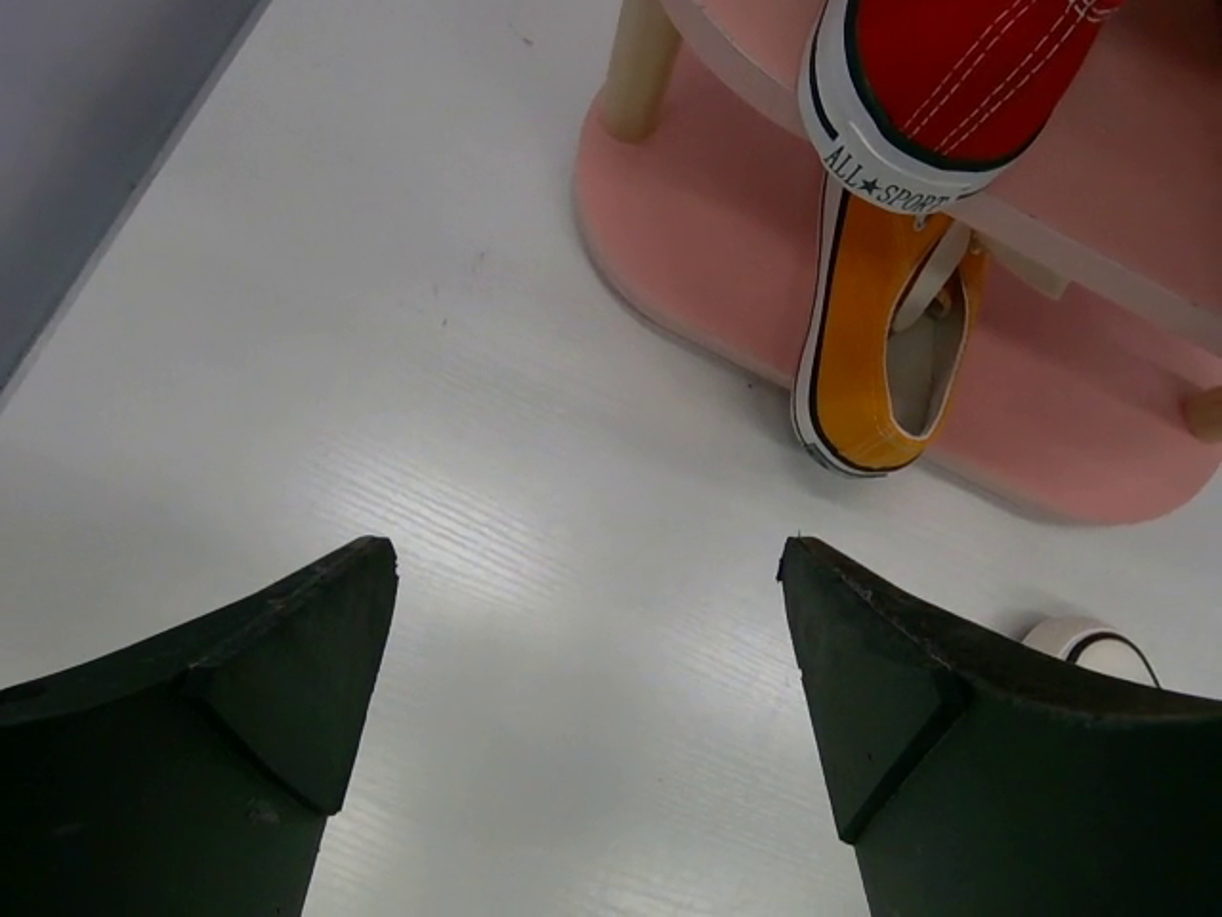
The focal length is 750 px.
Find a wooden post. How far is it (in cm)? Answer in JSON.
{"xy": [646, 37], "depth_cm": 31.6}
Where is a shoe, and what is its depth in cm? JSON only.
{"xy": [902, 277], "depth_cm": 32.7}
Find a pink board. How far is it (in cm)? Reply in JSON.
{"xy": [697, 218], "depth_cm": 38.5}
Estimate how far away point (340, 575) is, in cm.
12.2
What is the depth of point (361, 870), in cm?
32.8
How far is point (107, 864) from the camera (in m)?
0.069
